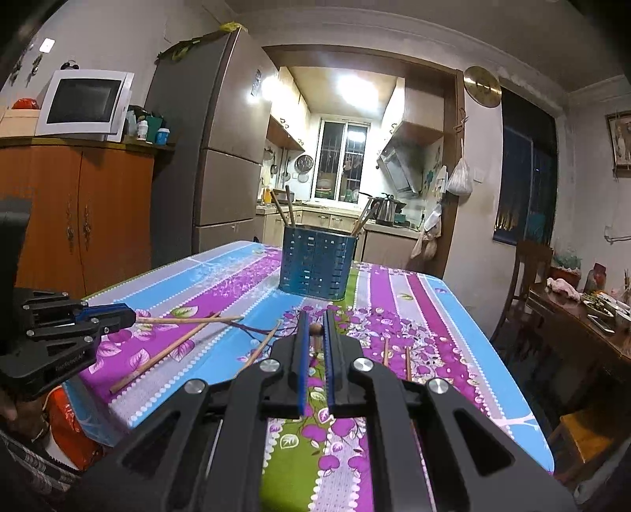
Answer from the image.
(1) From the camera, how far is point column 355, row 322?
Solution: About 16.8 in.
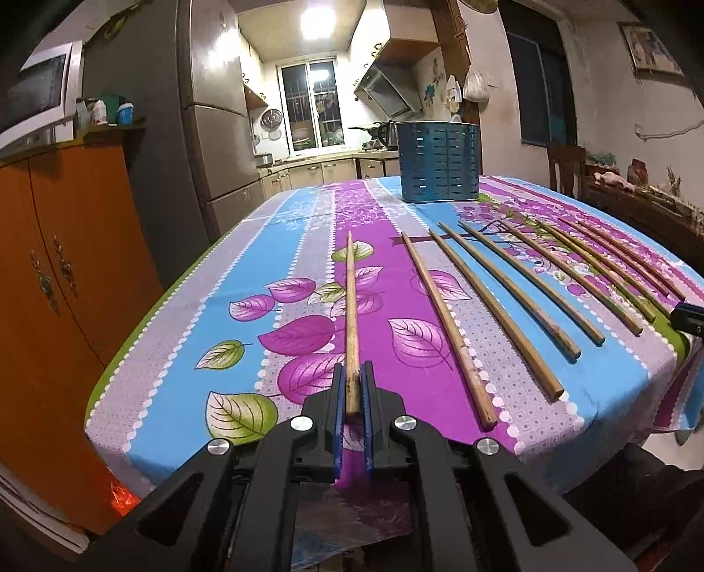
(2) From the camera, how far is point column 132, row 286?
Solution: About 24.7 in.
